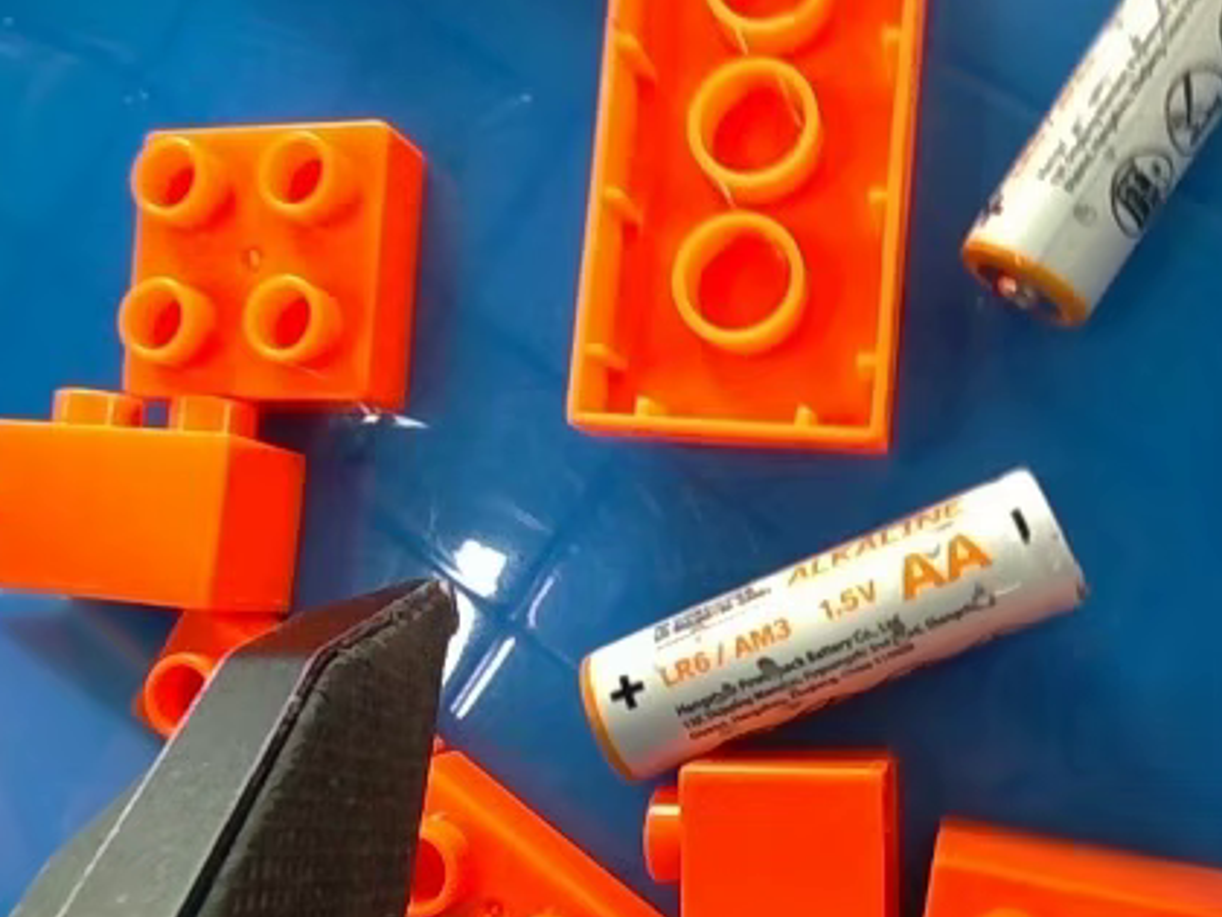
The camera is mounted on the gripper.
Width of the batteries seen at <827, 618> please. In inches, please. 0.6 inches.
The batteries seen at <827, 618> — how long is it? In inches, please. 2.0 inches.
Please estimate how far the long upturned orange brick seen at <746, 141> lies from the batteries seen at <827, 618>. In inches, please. 2.0 inches.
